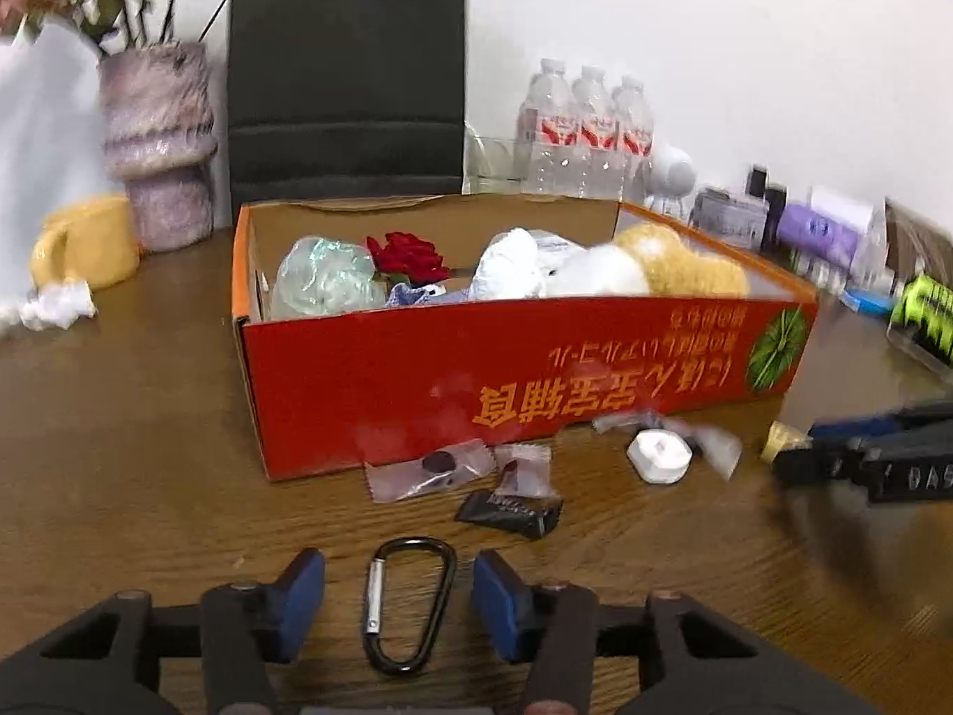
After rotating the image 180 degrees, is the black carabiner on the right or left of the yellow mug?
left
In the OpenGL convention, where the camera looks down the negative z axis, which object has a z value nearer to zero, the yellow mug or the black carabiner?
the black carabiner
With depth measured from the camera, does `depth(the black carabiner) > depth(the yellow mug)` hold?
no
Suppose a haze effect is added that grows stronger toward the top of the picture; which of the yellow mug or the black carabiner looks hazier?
the yellow mug
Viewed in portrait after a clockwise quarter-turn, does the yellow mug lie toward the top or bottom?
top
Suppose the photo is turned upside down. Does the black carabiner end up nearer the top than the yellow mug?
yes
